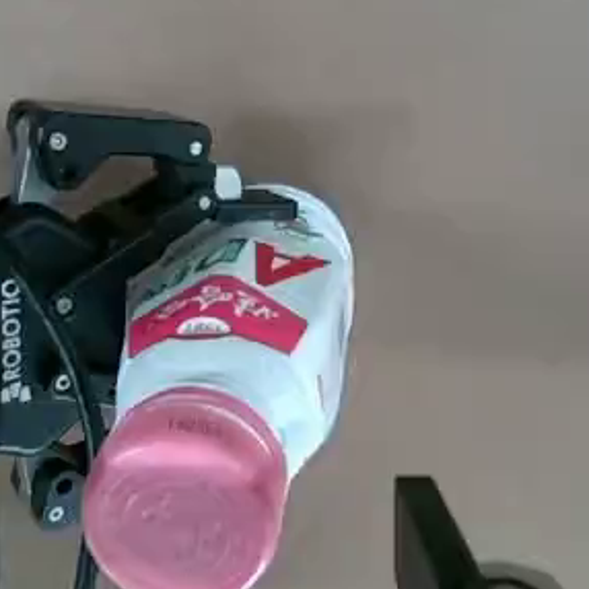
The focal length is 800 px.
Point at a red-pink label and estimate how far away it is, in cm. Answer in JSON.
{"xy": [221, 307], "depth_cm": 20.9}
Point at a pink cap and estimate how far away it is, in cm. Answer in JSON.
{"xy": [188, 478], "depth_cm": 16.1}
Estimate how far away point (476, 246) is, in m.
0.338
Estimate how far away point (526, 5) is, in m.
0.316
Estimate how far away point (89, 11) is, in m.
0.337
